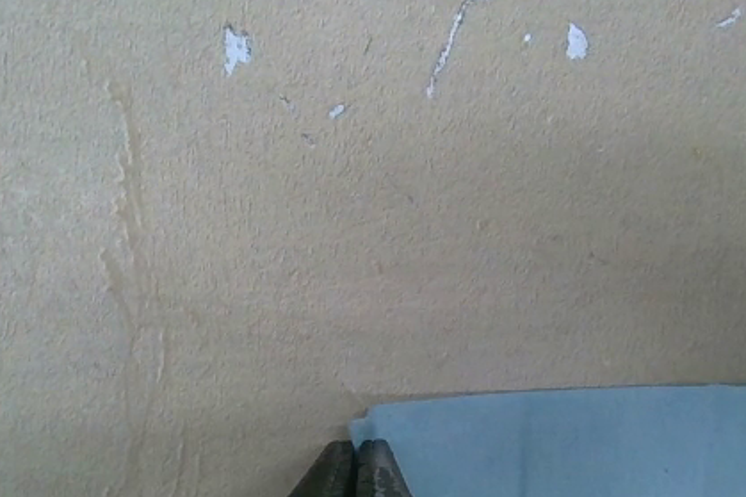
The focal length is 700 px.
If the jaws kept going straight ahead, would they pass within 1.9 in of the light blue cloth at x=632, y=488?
No.
